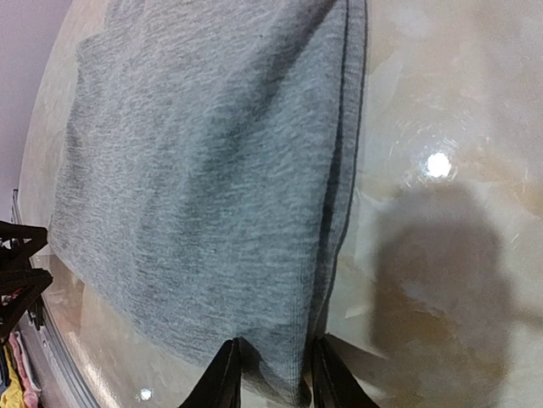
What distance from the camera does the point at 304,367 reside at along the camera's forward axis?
0.291ft

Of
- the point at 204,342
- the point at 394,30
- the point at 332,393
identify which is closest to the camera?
the point at 332,393

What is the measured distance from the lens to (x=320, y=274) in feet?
0.29

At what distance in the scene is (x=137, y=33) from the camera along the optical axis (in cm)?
13.9

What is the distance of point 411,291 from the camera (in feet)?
0.26

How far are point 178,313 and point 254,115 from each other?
0.278 feet

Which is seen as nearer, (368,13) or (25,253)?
(368,13)

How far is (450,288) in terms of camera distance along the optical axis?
7.4 centimetres

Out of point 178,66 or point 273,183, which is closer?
point 273,183

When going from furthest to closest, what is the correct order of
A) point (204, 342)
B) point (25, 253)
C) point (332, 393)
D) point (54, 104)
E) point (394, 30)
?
1. point (54, 104)
2. point (25, 253)
3. point (204, 342)
4. point (394, 30)
5. point (332, 393)

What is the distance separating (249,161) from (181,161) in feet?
0.11

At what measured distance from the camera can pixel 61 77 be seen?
277 millimetres

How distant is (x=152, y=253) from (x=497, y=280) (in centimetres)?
13.4

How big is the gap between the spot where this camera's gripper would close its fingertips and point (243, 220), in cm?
4.8

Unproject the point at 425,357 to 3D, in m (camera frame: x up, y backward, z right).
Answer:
(-0.050, -0.076, 0.050)

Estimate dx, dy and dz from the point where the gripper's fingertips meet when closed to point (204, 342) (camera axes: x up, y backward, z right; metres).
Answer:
(-0.004, -0.012, -0.029)

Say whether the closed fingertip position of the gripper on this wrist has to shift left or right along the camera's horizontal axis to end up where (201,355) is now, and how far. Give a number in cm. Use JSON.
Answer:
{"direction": "left", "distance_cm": 3.1}

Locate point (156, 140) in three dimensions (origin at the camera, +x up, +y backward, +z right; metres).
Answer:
(0.029, -0.125, -0.054)

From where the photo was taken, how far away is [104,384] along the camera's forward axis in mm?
195

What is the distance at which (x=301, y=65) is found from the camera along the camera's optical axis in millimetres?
87

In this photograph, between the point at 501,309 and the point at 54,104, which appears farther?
the point at 54,104

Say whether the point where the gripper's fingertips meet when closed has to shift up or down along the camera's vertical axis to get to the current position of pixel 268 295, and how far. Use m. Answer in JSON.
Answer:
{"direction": "up", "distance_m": 0.023}

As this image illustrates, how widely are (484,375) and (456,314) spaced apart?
0.085 ft

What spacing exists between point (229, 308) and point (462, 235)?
82 millimetres

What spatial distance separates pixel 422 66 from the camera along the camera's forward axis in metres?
0.08

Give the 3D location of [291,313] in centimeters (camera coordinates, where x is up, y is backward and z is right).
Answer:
(-3.5, -8.7, 0.6)
